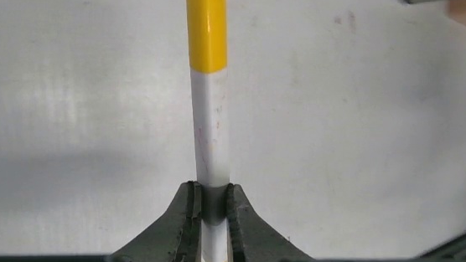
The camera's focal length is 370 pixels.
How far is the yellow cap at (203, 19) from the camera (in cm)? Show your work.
Actual span ≈ 1.1 cm
Edges: (188, 20), (226, 19)
Span in the image = √((226 - 188)² + (20 - 19)²) = 38 px
Distance = focal length · actual span / span in the image = 370 · 1.1 / 38 = 10.7 cm
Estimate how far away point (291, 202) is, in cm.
27.3
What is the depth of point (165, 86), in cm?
20.6
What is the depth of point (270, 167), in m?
0.257
